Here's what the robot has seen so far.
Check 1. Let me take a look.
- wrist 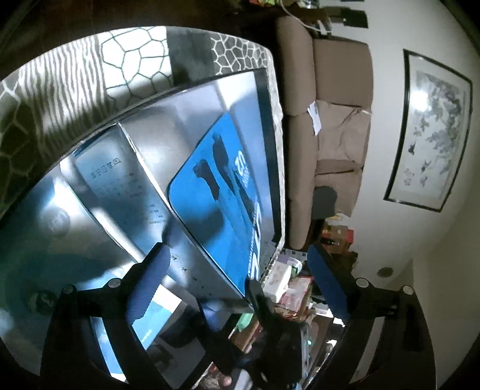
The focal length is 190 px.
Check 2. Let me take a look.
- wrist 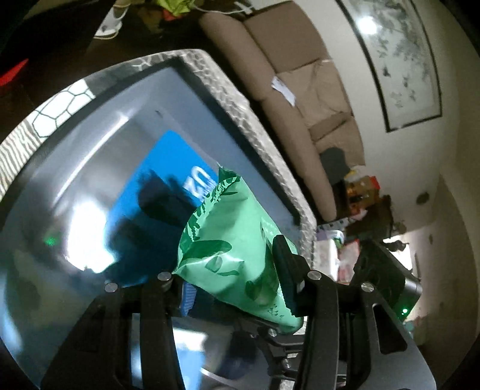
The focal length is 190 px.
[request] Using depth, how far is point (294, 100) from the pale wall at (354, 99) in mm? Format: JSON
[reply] {"value_mm": 884}
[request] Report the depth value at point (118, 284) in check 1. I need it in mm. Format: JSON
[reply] {"value_mm": 65}
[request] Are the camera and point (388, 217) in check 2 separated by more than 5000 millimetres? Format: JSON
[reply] {"value": false}
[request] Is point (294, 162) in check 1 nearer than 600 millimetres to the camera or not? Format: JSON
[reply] {"value": false}
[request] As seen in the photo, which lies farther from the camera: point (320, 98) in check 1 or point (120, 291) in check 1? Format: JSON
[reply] {"value": "point (320, 98) in check 1"}
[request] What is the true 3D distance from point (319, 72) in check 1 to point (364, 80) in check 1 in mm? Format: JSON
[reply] {"value_mm": 396}
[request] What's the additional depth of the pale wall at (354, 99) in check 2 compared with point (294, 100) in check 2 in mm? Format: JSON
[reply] {"value_mm": 287}
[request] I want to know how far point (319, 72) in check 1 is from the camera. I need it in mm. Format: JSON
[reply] {"value_mm": 1129}
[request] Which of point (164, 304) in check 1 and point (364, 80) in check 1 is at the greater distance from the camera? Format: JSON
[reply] {"value": "point (364, 80) in check 1"}
